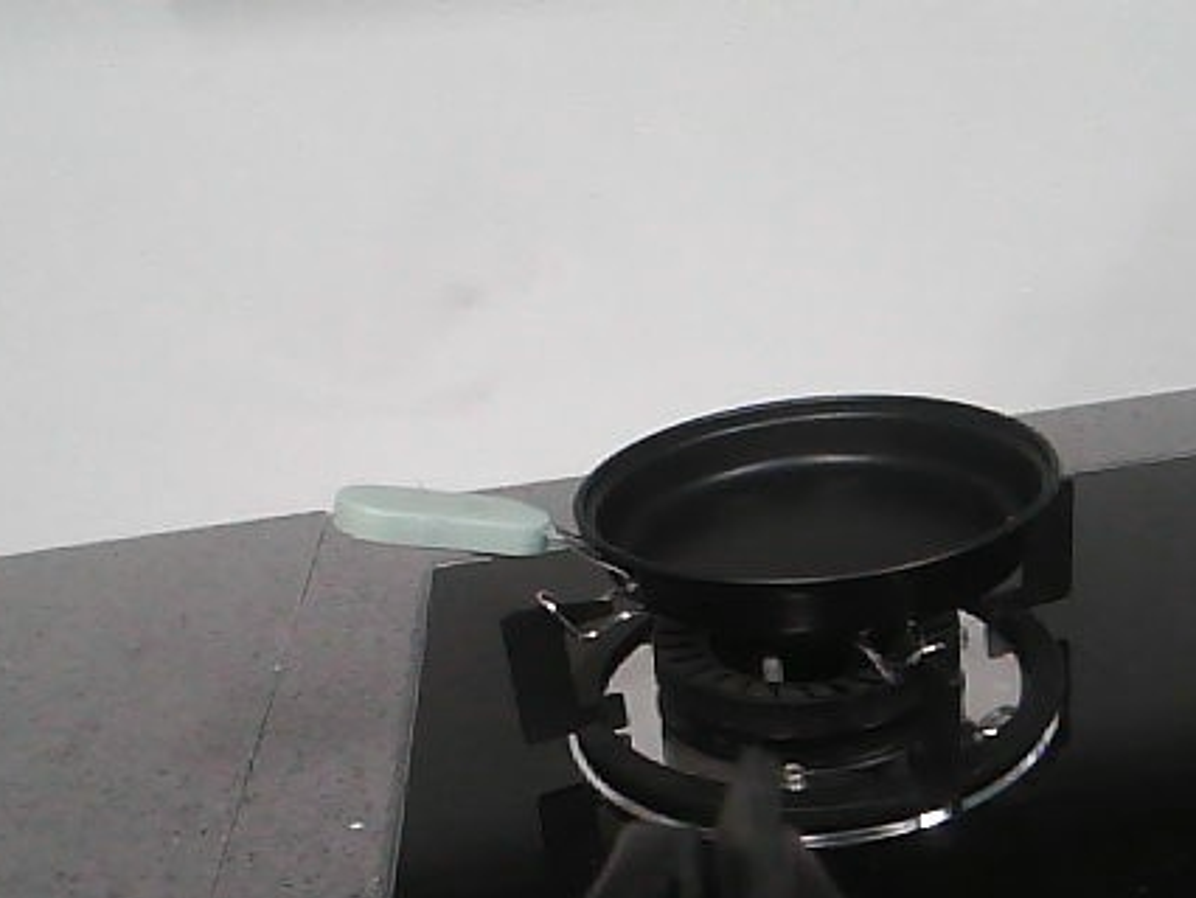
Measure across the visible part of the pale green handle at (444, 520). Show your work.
True size: about 6.6 cm
Endpoints: (332, 509), (553, 531)
Apparent size = sqrt((553 - 332)^2 + (531 - 509)^2) = 222 px
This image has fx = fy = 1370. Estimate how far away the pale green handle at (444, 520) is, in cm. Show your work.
Depth = focal length * true size / apparent size = 1370 * 6.6 / 222 = 40.7 cm
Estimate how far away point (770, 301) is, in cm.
71.4
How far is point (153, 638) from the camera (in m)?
0.618
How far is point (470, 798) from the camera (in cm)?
47.5
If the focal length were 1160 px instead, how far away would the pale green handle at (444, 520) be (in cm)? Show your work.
Depth = focal length * true size / apparent size = 1160 * 6.6 / 222 = 34.5 cm
